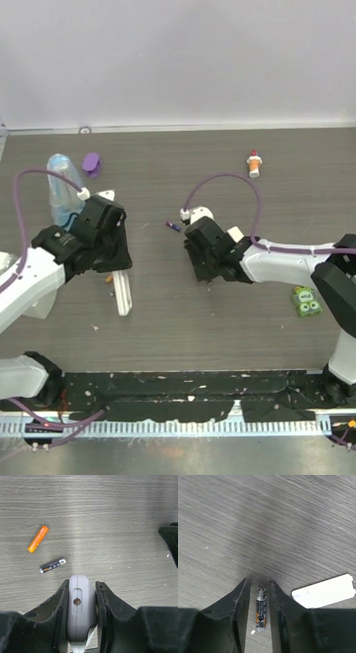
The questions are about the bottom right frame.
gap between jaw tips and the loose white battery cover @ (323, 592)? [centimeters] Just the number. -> 6
